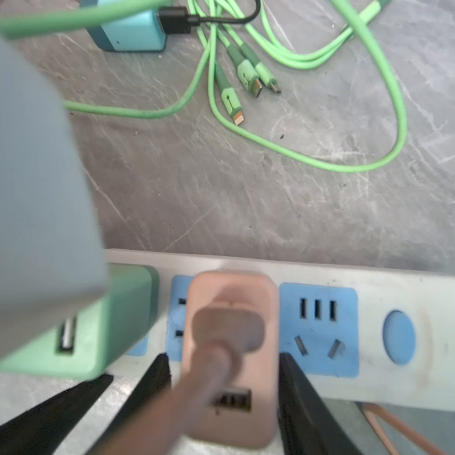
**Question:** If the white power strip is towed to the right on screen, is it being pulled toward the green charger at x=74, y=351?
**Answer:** no

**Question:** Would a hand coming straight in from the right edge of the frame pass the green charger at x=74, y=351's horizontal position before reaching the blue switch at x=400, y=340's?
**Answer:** no

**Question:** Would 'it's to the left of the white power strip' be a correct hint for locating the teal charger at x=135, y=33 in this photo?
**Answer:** yes

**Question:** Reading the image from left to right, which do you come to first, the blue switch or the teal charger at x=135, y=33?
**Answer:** the teal charger

